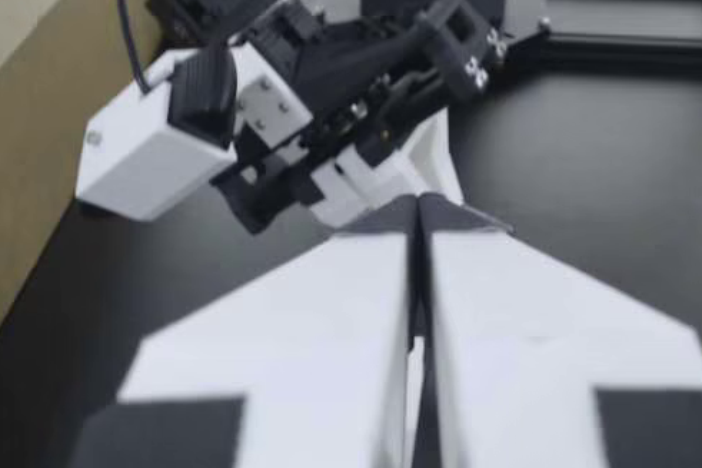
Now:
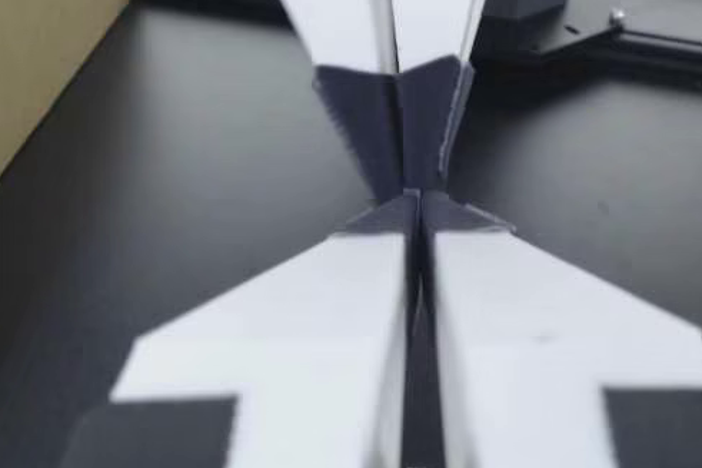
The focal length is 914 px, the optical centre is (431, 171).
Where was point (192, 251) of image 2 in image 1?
[235, 219]
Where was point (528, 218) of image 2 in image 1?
[486, 173]
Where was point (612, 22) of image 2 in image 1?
[541, 26]
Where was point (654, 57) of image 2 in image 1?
[579, 51]
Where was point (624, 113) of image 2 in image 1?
[557, 94]
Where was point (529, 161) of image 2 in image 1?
[485, 135]
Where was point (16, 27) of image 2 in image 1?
[86, 71]
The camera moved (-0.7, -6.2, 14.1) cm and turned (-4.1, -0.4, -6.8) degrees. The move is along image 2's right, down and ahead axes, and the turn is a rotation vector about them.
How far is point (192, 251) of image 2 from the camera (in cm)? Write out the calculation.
Match in image 1: (235, 219)
Lens distortion: small
Without the rotation = (235, 219) rotated by (4.1, 0.4, 6.8) degrees = (241, 131)
Shift in y = 131 − 251 = -120 px
Pixels from centre = 131 − 171 = -40 px
Depth = (focal length × move down − pixels from centre × move ahead) / shift = (914 × (-6.2) − (-40) × 14.1) / (-120) = (-5666.8 − (-564)) / (-120) = -5102.8 / (-120) = 42.5 cm
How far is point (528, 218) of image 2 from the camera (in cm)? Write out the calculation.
Match in image 1: (486, 173)
Lens distortion: small
Without the rotation = (486, 173) rotated by (4.1, 0.4, 6.8) degrees = (496, 115)
Shift in y = 115 − 218 = -103 px
Pixels from centre = 115 − 171 = -56 px
Depth = (focal length × move down − pixels from centre × move ahead) / shift = (914 × (-6.2) − (-56) × 14.1) / (-103) = (-5666.8 − (-789.6)) / (-103) = -4877.2 / (-103) = 47.4 cm
